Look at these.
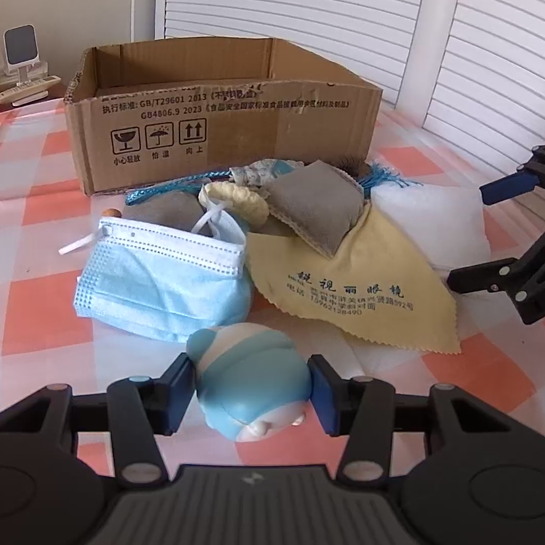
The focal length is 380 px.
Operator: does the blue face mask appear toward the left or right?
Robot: Left
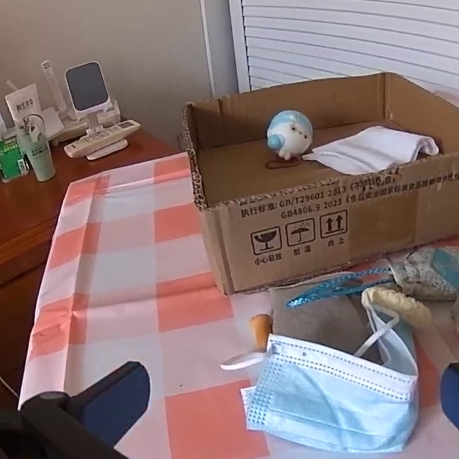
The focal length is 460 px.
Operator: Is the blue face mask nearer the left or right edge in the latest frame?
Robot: Right
